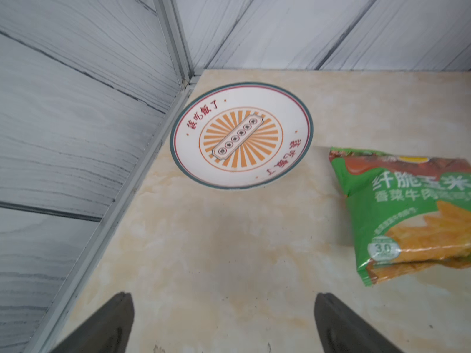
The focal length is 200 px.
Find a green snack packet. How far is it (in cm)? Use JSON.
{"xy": [419, 202], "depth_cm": 16.1}
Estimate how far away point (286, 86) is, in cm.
33.8
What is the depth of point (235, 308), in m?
0.19
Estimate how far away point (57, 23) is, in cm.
24.2
